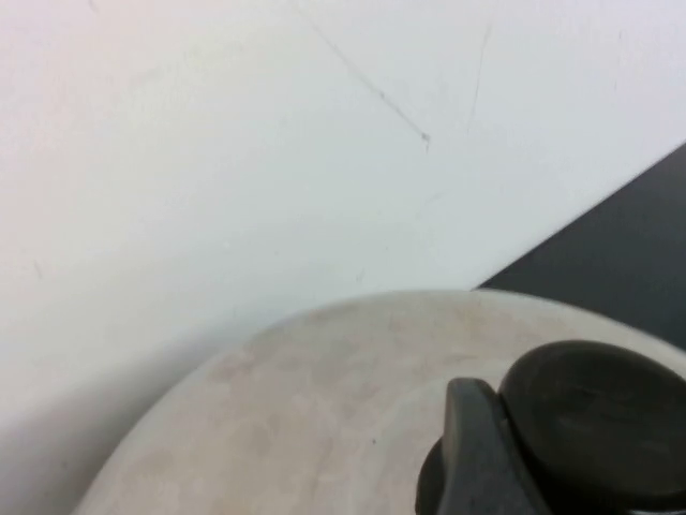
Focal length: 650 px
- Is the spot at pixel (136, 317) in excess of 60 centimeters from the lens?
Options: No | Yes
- No
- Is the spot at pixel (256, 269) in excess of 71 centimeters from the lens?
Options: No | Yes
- No
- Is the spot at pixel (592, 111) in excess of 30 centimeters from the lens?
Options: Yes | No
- Yes
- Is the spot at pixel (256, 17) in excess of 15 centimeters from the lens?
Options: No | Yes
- Yes
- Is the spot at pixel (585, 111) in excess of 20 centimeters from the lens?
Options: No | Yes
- Yes
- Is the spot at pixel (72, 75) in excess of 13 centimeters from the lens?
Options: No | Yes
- Yes
